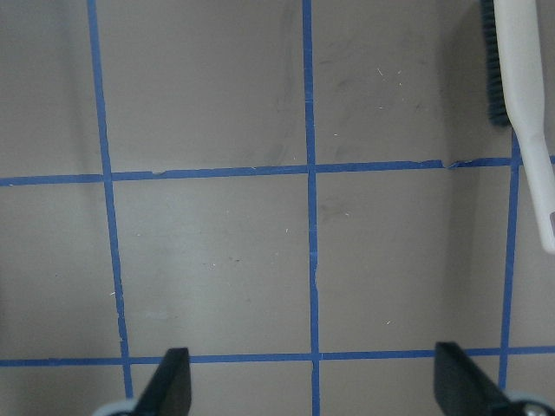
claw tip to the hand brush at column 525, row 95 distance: 37.8 cm
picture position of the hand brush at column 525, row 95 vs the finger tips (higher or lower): higher
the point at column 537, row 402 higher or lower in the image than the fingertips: lower
